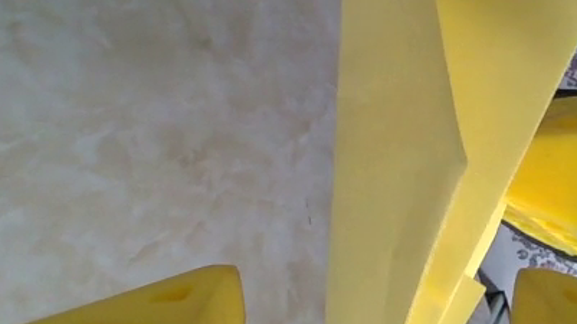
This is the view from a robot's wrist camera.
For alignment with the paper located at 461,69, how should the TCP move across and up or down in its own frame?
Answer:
Right: 1.8 cm, up: 2.2 cm.
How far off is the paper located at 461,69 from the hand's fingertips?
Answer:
5.1 cm.
